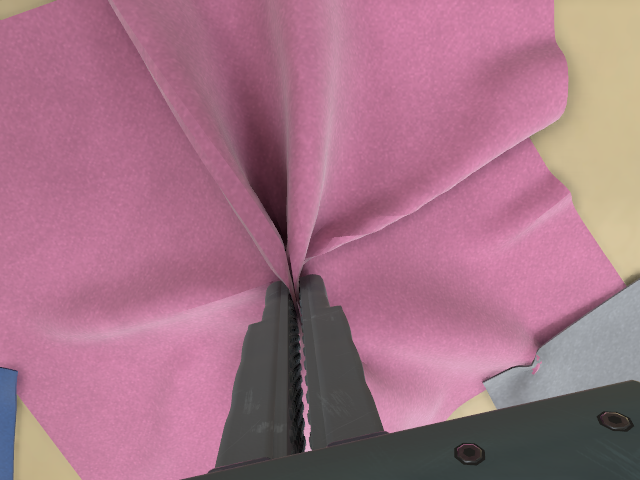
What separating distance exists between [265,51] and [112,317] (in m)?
0.17

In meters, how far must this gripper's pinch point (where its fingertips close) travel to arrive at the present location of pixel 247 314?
0.04

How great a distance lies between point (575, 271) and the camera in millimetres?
272

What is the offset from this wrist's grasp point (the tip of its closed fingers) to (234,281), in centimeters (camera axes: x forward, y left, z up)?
(1.2, 3.4, 0.8)

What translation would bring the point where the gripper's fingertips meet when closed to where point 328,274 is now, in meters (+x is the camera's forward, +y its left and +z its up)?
(0.014, -0.015, 0.012)

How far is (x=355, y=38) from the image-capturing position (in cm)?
22.3

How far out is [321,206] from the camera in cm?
21.3

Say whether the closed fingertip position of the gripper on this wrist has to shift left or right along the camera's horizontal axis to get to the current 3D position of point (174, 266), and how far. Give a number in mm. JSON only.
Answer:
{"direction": "left", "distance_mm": 72}

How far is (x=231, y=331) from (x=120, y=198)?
10.1 centimetres

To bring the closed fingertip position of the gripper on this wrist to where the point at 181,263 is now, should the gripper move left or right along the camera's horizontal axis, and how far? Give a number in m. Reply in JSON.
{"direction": "left", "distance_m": 0.067}

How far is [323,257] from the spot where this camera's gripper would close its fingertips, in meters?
0.03

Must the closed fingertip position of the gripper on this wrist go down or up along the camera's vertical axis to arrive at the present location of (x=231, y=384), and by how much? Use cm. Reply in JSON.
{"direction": "down", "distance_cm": 6.4}

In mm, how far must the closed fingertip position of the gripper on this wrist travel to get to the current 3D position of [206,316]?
64

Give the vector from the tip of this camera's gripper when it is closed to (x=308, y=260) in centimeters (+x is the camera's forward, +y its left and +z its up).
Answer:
(0.3, -0.5, 2.0)

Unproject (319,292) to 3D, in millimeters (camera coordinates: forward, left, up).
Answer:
(178, 0, -23)

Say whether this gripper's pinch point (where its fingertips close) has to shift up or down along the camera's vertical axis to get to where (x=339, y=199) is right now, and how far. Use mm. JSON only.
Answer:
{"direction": "up", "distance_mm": 52}

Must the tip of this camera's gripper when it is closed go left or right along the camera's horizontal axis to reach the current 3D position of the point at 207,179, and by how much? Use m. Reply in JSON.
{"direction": "left", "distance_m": 0.051}

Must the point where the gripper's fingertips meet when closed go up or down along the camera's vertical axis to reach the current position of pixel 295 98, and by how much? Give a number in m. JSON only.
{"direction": "up", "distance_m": 0.095}

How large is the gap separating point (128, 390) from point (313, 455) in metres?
0.24

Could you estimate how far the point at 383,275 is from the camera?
237 mm
